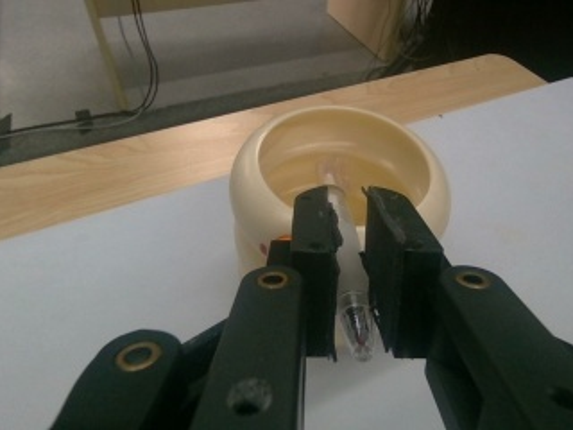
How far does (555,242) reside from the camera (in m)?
0.274

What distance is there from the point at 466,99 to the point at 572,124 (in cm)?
10.8

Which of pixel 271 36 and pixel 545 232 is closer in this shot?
pixel 545 232

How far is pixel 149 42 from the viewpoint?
1.809m

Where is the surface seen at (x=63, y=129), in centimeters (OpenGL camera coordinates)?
(-79.1, 30.3, -142.4)

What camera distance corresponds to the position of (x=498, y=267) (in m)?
0.258

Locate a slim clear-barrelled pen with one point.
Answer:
(350,296)

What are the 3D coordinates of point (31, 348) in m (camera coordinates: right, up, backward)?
(-0.139, -0.073, -0.219)

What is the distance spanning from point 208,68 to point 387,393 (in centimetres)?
171.4

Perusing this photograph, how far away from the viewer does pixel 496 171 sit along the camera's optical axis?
0.321 m

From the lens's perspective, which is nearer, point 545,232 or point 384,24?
point 545,232

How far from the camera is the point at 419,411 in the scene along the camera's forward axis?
200mm

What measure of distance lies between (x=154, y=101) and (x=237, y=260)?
1.455 m

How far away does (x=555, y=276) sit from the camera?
255mm

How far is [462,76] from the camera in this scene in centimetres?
46.2

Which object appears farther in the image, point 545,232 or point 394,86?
point 394,86

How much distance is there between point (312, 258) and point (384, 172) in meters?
0.147

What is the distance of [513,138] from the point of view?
35.2 centimetres
